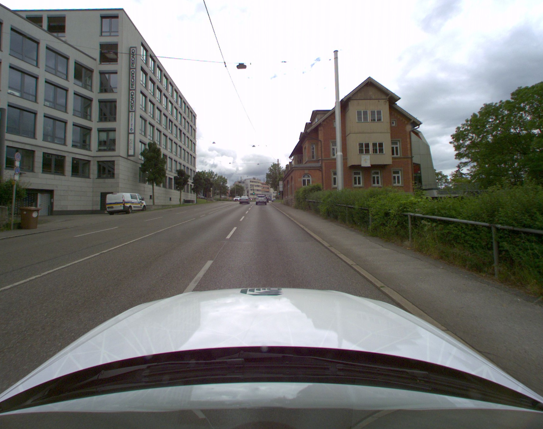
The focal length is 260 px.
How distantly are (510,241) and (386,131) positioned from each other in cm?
2640

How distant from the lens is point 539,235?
3959 mm

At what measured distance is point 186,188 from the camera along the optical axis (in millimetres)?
53668

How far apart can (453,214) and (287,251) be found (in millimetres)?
3798

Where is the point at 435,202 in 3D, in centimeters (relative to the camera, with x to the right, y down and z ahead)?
(380, -31, 618)

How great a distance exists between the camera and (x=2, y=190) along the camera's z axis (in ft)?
37.0

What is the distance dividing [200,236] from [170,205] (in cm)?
3098

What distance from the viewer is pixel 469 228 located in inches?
206

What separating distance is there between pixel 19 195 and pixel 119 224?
466 centimetres

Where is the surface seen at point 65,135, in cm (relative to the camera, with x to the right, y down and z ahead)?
(-2137, -808, 2461)

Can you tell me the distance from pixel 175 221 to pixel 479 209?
13717mm

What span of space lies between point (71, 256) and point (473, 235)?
29.4 feet

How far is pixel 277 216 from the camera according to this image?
691 inches

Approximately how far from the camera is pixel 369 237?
8.57 m

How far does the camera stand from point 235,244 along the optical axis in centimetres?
789

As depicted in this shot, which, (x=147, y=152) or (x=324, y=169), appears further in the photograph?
(x=147, y=152)

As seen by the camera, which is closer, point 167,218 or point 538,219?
point 538,219

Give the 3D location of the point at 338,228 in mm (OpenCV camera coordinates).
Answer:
(2769, 549, 11026)

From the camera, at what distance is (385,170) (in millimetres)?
29047

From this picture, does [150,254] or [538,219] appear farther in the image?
[150,254]

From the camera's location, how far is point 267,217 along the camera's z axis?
683 inches

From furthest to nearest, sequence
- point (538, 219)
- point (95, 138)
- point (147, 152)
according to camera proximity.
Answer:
point (147, 152), point (95, 138), point (538, 219)

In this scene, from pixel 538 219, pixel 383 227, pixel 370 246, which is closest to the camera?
pixel 538 219
